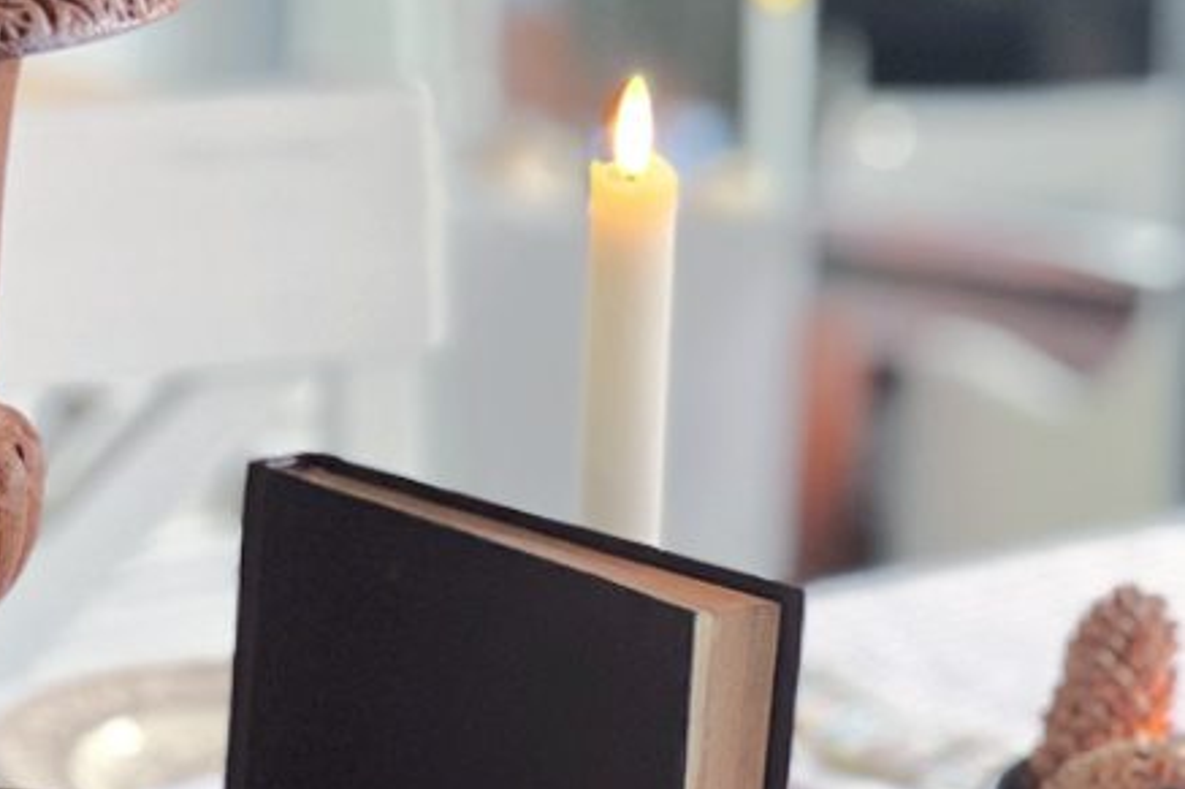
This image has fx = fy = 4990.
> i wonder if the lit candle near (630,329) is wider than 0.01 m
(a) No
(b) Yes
b
